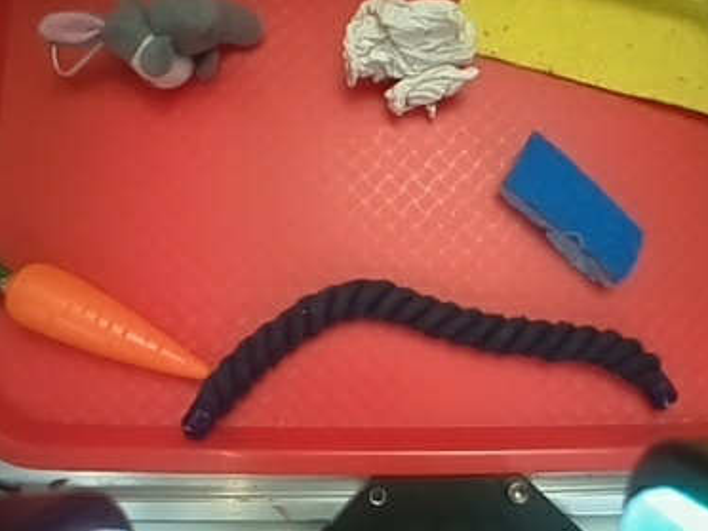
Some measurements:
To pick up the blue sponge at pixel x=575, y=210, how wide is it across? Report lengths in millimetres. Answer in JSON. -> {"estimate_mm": 32}
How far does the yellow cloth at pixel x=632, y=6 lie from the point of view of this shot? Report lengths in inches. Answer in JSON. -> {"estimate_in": 11}
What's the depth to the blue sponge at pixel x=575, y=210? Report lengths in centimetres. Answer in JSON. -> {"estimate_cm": 27}
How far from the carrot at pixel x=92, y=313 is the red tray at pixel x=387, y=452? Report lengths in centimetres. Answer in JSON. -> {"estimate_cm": 14}
